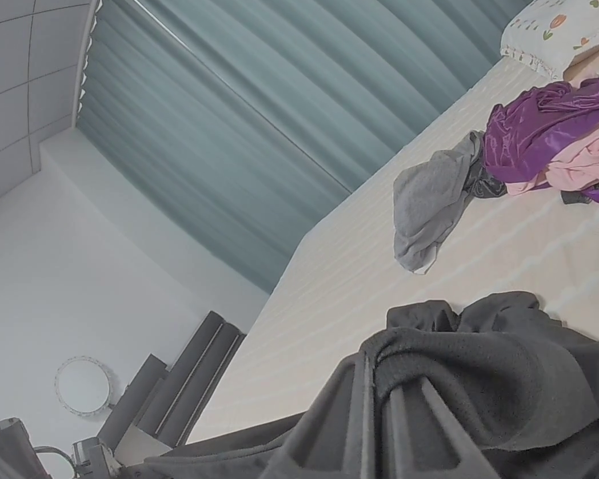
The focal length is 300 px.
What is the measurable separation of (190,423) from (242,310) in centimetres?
113.1

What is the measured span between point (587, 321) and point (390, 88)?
1.581m

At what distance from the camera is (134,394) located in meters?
2.130

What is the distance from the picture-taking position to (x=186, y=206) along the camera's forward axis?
2.787 m

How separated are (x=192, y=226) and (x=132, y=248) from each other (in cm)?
61.4

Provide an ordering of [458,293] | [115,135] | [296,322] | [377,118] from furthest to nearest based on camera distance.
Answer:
1. [115,135]
2. [377,118]
3. [296,322]
4. [458,293]

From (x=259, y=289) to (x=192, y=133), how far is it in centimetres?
167.5

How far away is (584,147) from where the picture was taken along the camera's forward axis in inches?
9.97

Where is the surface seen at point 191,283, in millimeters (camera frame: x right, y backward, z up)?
(-1026, -2813, -419)

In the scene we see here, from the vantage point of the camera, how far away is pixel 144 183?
112.25 inches

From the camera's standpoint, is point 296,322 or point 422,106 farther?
point 422,106

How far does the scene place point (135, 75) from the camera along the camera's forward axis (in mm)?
2074

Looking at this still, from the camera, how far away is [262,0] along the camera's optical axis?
4.577 feet

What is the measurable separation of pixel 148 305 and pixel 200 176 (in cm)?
135.8

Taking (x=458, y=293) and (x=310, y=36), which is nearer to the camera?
(x=458, y=293)

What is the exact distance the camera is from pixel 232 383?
3.584 ft

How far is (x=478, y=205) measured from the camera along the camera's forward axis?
484mm

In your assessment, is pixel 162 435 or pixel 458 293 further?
pixel 162 435

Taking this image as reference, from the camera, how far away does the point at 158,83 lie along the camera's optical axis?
2038 mm

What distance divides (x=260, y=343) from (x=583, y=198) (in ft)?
3.620

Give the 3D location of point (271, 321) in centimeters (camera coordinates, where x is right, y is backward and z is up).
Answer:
(-12.0, -121.1, -33.2)

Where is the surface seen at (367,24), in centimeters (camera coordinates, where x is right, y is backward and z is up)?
(31.2, -128.2, 112.5)

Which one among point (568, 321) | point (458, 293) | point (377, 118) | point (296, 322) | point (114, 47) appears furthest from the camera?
point (114, 47)
